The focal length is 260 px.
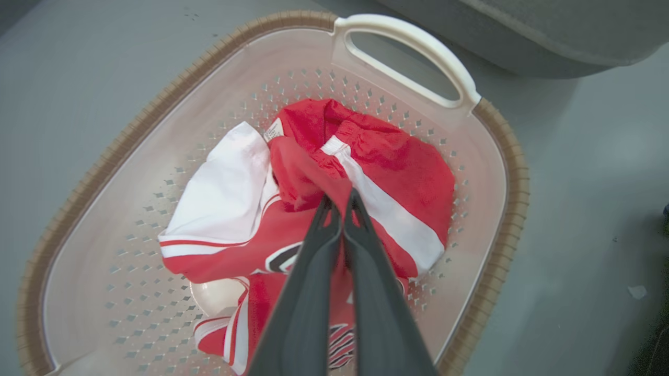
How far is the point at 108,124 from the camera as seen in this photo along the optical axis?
34.5 centimetres

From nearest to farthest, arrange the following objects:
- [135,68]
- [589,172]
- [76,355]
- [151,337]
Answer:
[76,355] → [151,337] → [589,172] → [135,68]

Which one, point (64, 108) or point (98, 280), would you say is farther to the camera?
point (64, 108)

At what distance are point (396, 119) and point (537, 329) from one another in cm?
28.5

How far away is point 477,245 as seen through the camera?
18.1 cm

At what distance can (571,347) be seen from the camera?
270mm

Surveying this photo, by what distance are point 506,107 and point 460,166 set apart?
19.7 cm

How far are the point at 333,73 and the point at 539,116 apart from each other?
30.2 centimetres

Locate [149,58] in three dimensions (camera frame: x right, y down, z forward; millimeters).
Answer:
(-278, -181, 371)

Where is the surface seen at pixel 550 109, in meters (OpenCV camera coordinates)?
(0.295, -0.095, 0.342)

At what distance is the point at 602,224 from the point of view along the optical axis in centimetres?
30.2

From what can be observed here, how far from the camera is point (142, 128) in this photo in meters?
0.158

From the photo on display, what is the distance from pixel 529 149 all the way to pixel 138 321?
0.452 m

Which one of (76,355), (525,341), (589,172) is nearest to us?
(76,355)

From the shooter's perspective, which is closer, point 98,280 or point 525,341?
point 98,280

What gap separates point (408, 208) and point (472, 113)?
8.9cm

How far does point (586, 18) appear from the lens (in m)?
0.196

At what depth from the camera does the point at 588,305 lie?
11.01 inches

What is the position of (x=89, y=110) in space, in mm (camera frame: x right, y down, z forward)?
(-355, -99, 352)

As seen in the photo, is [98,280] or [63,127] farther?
[63,127]

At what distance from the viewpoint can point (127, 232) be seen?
0.182 metres

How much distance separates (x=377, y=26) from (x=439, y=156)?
12.1 cm

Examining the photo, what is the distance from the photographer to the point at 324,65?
21.6cm
